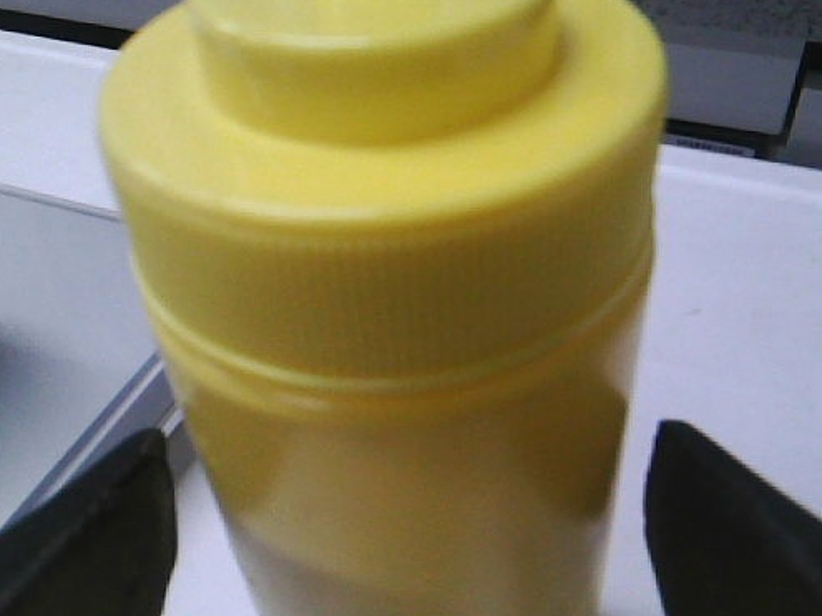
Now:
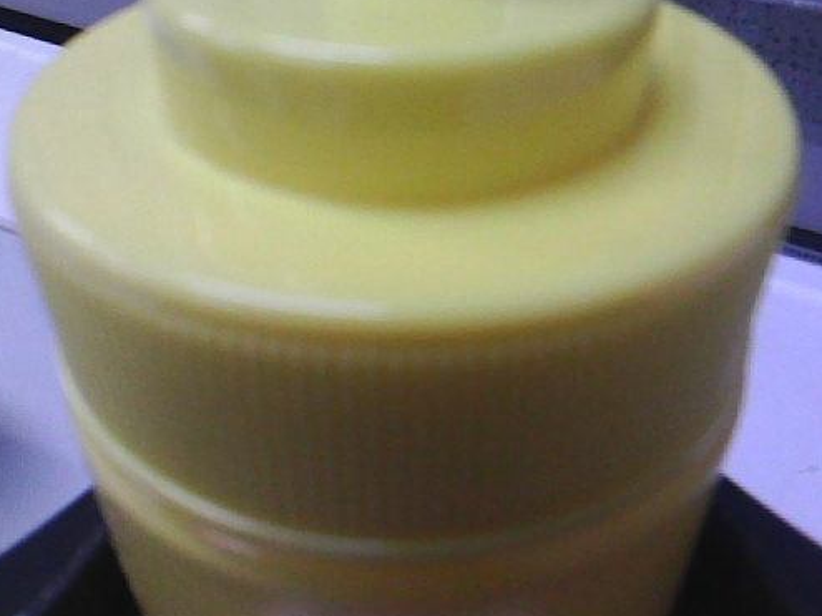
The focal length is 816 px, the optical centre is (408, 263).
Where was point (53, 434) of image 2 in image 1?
[57, 344]
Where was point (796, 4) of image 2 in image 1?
out of view
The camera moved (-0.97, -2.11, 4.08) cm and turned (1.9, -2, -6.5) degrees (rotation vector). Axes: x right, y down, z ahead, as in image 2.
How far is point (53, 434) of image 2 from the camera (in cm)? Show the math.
Same point in image 1: (57, 344)
Lens distortion: small
Corrected for the turn = (57, 344) rotated by (-1.9, 2, 6.5) degrees = (81, 332)
Disparity in y = 332 - 434 = -102 px
Pixels from centre = 332 - 263 = 69 px
Depth = (focal length × move down - pixels from centre × move ahead) / disparity = (816 × (-2.11) - 69 × 4.08) / (-102) = (-1721.76 - 281.52) / (-102) = -2003.28 / (-102) = 19.6 cm
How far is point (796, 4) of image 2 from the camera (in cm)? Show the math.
Same point in image 1: out of view, so can't triangulate
Depth by eye ≈ 26.0 cm
